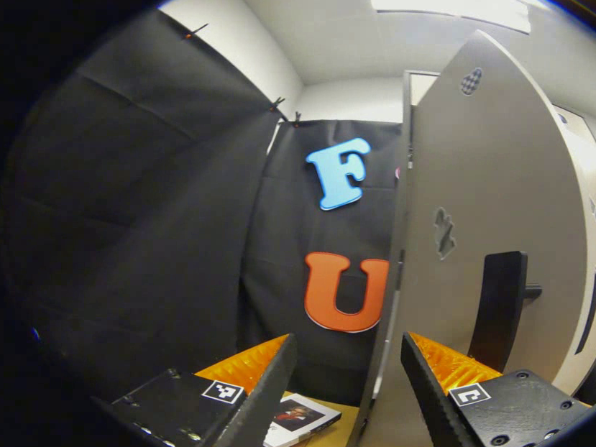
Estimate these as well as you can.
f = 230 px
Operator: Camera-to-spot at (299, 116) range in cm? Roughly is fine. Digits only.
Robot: 108
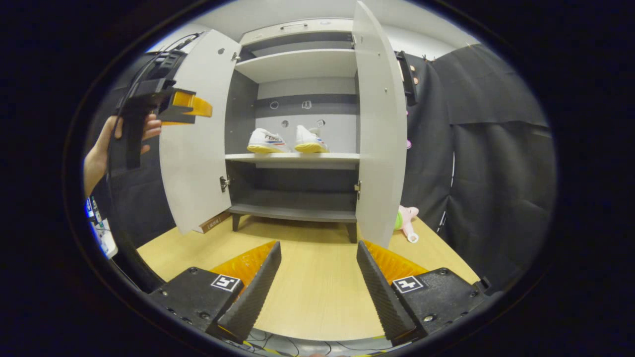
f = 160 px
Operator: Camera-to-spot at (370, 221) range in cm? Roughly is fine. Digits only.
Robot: 32
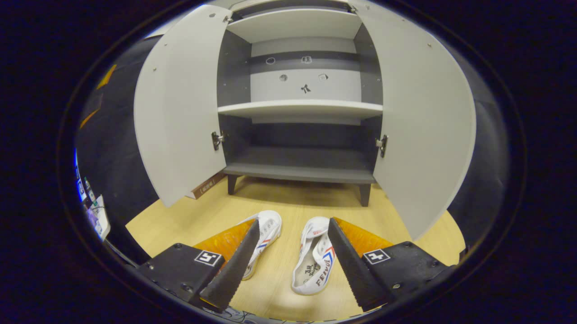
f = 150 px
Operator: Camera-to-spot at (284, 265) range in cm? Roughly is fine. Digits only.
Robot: 24
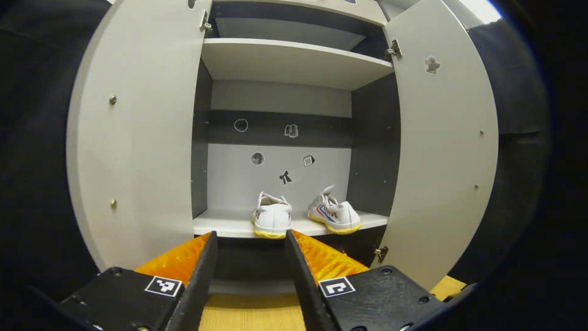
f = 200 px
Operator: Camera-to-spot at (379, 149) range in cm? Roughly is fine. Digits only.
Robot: 50
